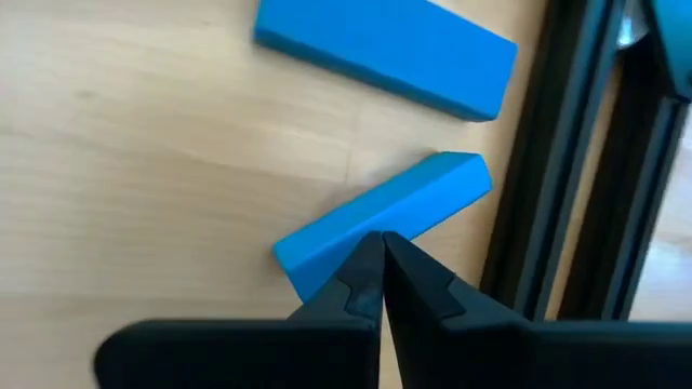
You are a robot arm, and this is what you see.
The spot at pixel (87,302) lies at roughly 11.4 cm from the camera.
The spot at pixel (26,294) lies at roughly 10.8 cm from the camera.
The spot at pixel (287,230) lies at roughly 13.1 cm from the camera.
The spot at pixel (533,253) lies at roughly 14.9 cm from the camera.
